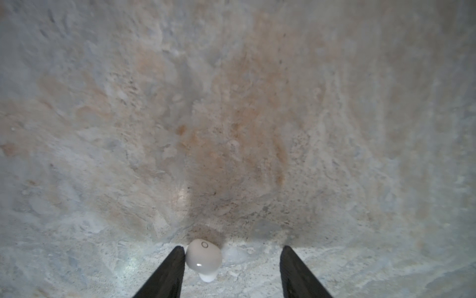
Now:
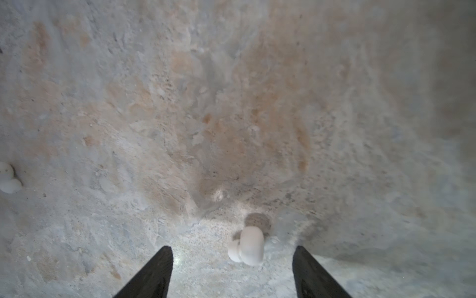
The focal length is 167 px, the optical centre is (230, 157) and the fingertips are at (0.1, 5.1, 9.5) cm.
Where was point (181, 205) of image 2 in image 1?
[148, 224]
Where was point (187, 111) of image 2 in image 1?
[156, 120]
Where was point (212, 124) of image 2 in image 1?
[188, 136]
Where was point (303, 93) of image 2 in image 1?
[283, 111]
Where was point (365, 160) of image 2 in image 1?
[332, 175]
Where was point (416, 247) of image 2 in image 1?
[365, 244]
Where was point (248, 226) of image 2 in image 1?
[224, 240]
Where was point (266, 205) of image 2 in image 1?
[243, 218]
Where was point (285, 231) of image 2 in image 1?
[261, 241]
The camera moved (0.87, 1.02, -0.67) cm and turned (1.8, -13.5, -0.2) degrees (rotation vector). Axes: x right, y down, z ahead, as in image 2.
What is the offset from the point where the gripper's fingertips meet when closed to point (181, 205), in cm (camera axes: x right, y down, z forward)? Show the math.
Match in image 1: (148, 224)
Lens distortion: small
Without the rotation = (148, 224) rotated by (-1.8, 13.5, 0.2) degrees = (192, 224)
Parallax in y = 224 - 205 = 19 px
Pixels from centre = 224 - 157 = 67 px
Depth = (focal length * move down - pixels from centre * move ahead) / parallax = (167 * 1.02 - 67 * (-0.67)) / 19 = (170.34 - (-44.89)) / 19 = 215.23 / 19 = 11.3 cm
Right of the camera: about -3.3 cm
Down from the camera: about 3.0 cm
From the fingertips = (right, down, depth) - fingertips = (-3.3, 3.0, 11.3) - (0.1, 5.1, 9.5) = (-3.4, -2.1, 1.8) cm
Is that point where the fingertips would close? no
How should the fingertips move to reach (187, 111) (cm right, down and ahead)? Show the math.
Match in image 1: (156, 120)
Lens distortion: small
Without the rotation = (156, 120) rotated by (-1.8, 13.5, 0.2) degrees = (200, 128)
Parallax in y = 128 - 111 = 17 px
Pixels from centre = 128 - 157 = -29 px
Depth = (focal length * move down - pixels from centre * move ahead) / parallax = (167 * 1.02 - (-29) * (-0.67)) / 17 = (170.34 - 19.43) / 17 = 150.91 / 17 = 8.9 cm
Right of the camera = (x - centre x) * depth / focal length = (187 - 230) * 8.9 / 167 = -2.3 cm
Down from the camera = (y - centre y) * depth / focal length = (111 - 157) * 8.9 / 167 = -2.5 cm
From the fingertips = (right, down, depth) - fingertips = (-2.3, -2.5, 8.9) - (0.1, 5.1, 9.5) = (-2.4, -7.6, -0.6) cm
Is that point where the fingertips would close? no
